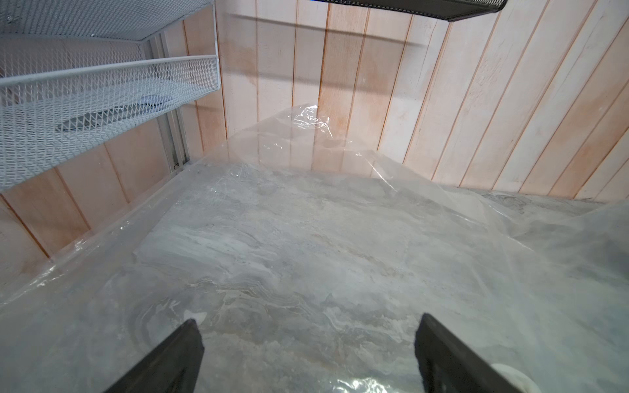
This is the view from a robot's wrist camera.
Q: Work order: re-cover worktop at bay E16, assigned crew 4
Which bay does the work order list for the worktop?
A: Bay E16
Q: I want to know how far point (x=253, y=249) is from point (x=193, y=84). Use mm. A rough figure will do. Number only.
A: 225
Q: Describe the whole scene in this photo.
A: A grey, marbled surface is covered with clear, crinkled plastic sheeting that rises against a wall of pale wooden planks. A white mesh basket or shelf hangs at the upper left, and part of a black mesh one shows at the top. Two dark gripper fingers reach in from the bottom edge.
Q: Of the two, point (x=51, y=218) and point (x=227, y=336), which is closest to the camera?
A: point (x=227, y=336)
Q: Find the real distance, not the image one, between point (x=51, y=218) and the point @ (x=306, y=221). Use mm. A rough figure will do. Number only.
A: 314
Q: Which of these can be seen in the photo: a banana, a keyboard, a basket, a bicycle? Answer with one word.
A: Basket
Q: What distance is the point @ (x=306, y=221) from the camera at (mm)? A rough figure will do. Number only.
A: 325
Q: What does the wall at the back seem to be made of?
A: It seems to be made of pale wooden planks.
